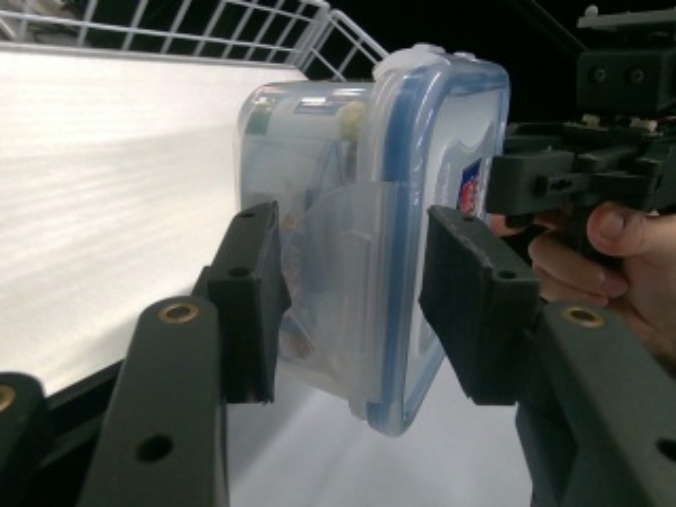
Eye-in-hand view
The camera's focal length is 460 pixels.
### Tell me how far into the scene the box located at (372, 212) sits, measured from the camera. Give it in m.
0.111 metres

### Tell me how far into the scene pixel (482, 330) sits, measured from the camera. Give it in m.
0.081 metres

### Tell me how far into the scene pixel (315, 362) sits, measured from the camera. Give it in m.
0.143 metres

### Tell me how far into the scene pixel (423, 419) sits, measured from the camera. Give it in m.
0.486 metres

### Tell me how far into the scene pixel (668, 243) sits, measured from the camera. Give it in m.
0.214 metres

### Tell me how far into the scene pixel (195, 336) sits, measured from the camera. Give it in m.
0.069 metres

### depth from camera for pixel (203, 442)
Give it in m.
0.051 metres

